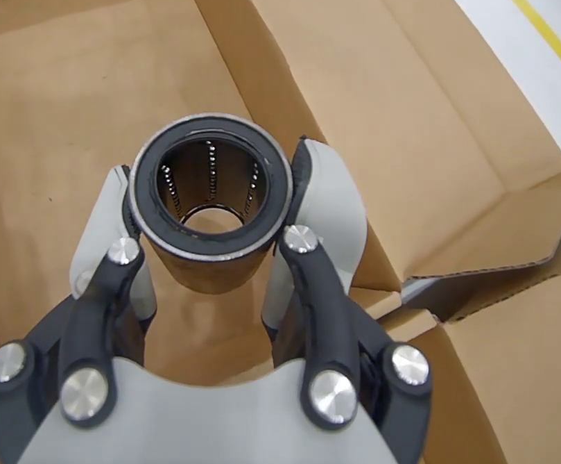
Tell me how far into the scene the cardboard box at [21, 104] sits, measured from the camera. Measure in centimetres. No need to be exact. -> Roughly 19 centimetres.
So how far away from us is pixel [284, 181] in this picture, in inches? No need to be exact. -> Estimated at 4 inches.
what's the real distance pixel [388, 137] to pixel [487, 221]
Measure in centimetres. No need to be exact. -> Just about 9 centimetres.
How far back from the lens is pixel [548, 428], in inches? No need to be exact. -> Approximately 8 inches.
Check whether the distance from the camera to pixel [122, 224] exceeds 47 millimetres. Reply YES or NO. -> YES
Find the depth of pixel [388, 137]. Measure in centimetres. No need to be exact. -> 21 centimetres from the camera.
